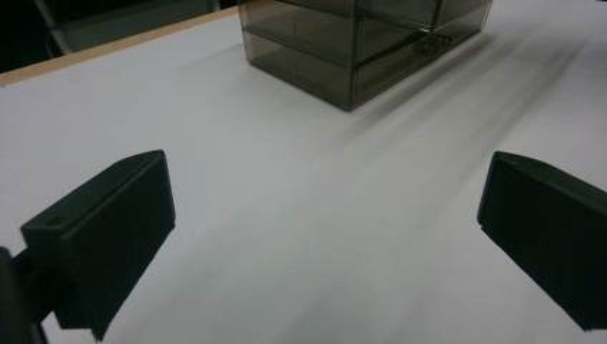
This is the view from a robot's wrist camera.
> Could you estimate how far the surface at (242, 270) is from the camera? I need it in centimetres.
14.9
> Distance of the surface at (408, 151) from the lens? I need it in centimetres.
20.7
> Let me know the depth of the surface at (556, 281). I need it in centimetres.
6.8
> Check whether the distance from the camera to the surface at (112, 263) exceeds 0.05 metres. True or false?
true
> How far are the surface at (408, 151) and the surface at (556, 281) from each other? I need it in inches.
5.7
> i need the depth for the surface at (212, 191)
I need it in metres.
0.188
